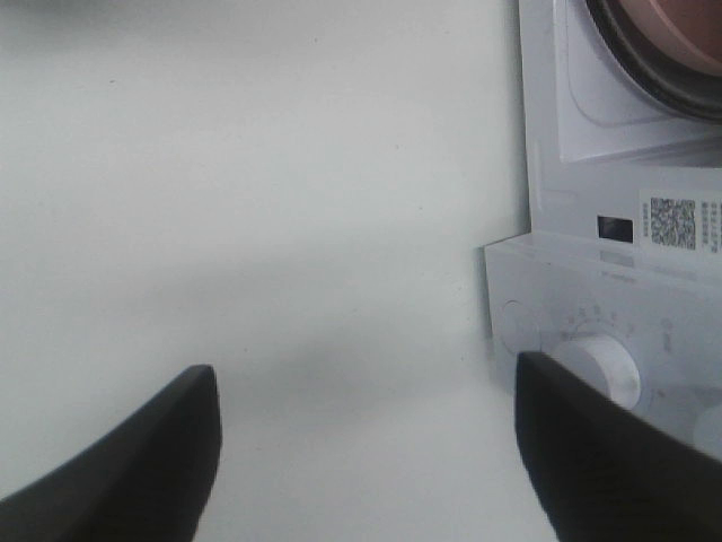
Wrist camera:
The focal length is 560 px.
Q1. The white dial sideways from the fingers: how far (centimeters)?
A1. 10.4 centimetres to the right

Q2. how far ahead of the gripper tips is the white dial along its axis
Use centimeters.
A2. 10.8 centimetres

